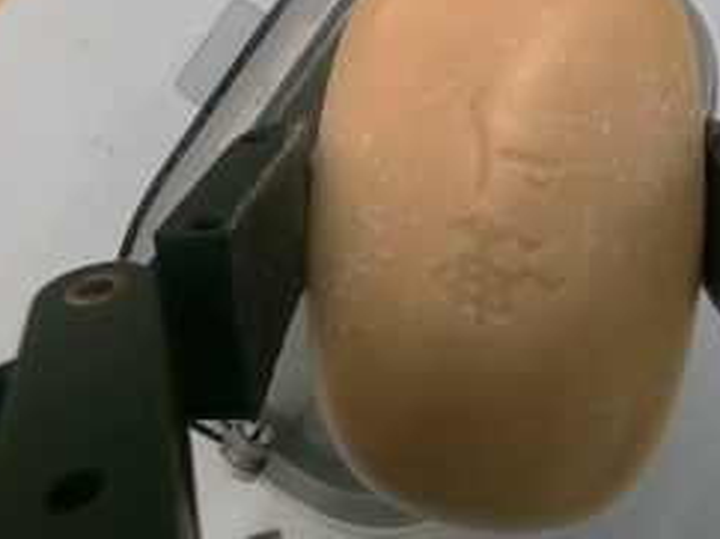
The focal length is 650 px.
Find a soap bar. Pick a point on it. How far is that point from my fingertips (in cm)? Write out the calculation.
Where the fingertips would meet: pixel (487, 153), depth ~ 10.8 cm
Soap bar: pixel (507, 189), depth ~ 7.8 cm
Ahead = object depth - fingertip depth = 7.8 - 10.8 = -3.0 cm
Right of the fingertips ~ 0.1 cm
Down from the fingertips ~ 0.5 cm
Straight-line distance = sqrt(ahead**2 + right**2 + down**2) = sqrt((-3.0)**2 + 0.1**2 + 0.5**2) = 3.0 cm
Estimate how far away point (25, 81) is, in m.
0.183
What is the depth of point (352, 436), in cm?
8.7
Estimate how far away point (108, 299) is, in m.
0.070
